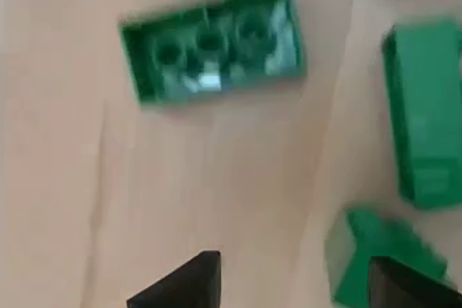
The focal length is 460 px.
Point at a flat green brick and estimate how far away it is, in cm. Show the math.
Position in the image: (213, 38)
Edges: (128, 64), (298, 25)
Apparent size = √((298 − 128)² + (64 − 25)²) = 174 px
True size ≈ 6.4 cm
Depth = focal length × true size / apparent size = 460 × 6.4 / 174 = 16.9 cm
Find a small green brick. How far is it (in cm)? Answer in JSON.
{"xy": [355, 269], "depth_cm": 14.5}
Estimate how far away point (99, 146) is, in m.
0.20
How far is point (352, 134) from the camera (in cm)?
18.7
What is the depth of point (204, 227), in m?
0.20
